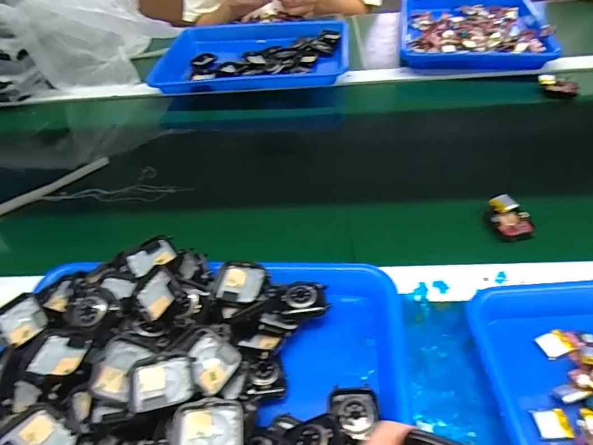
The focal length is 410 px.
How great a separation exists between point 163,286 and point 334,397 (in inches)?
6.37

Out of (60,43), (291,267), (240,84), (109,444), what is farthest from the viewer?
(60,43)

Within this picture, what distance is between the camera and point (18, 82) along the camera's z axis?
68.9 cm

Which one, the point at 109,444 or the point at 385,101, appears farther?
the point at 385,101

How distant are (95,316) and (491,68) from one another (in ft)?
2.198

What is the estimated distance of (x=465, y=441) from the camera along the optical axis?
0.950 ft

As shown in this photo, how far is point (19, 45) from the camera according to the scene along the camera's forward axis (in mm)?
655

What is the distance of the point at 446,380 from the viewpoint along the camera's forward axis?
322mm

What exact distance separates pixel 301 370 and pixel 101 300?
16.9 centimetres

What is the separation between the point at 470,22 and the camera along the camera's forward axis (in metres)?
0.748

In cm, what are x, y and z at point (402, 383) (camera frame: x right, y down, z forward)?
(7.7, 11.7, 29.8)

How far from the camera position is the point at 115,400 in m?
0.287

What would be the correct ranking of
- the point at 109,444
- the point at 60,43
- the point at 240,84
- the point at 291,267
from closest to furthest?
the point at 109,444, the point at 291,267, the point at 240,84, the point at 60,43

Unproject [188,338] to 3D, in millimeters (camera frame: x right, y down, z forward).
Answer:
(-83, 89, 313)

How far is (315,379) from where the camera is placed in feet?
1.085

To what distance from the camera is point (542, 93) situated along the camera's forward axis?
620mm

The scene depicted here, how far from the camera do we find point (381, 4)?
3.180 feet

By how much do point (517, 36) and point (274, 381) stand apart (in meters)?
0.698

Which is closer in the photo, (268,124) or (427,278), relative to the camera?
(427,278)

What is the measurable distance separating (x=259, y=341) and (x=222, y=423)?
8.3 centimetres

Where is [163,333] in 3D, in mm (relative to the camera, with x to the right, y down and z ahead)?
(-105, 87, 321)

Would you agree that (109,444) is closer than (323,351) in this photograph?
Yes

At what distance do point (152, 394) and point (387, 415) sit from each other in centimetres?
16.6
